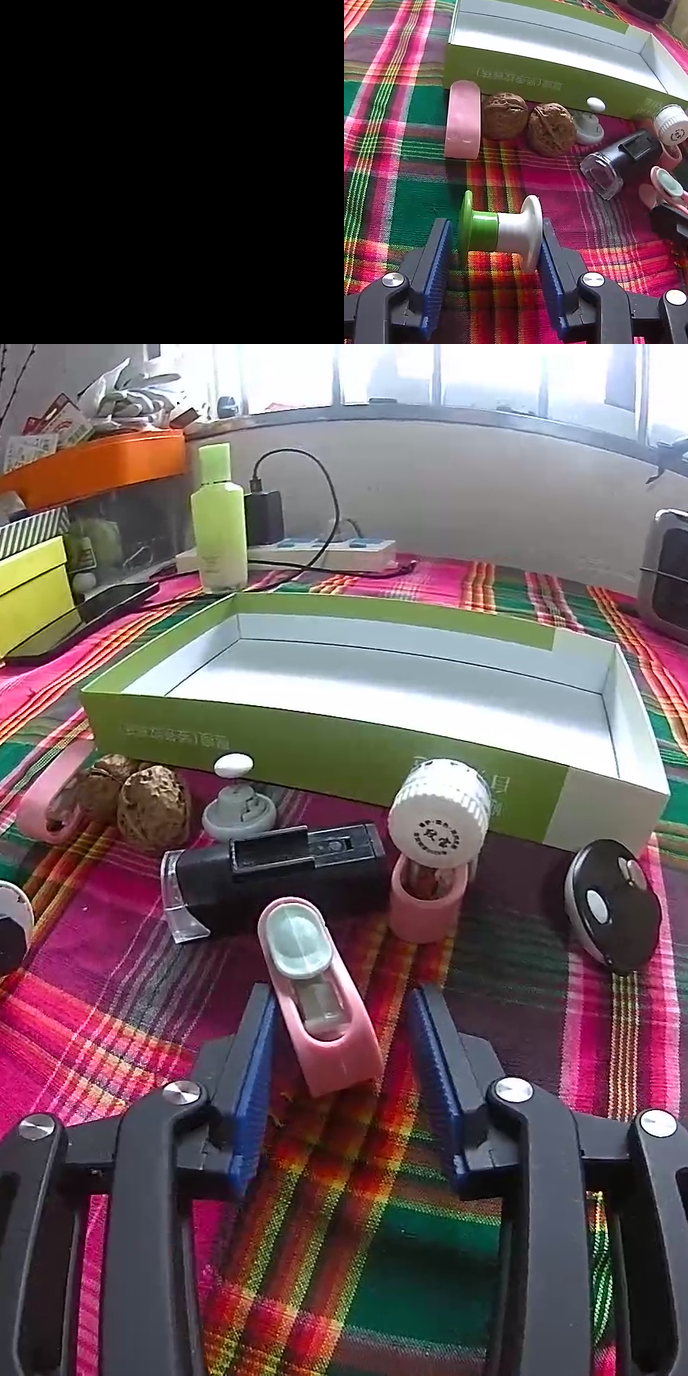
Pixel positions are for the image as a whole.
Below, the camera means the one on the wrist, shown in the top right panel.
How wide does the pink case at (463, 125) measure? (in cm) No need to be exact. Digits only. 2
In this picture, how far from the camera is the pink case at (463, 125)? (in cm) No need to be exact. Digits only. 14
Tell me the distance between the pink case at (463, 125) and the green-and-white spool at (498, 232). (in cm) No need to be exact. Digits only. 6
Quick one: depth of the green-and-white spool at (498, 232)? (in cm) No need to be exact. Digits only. 11
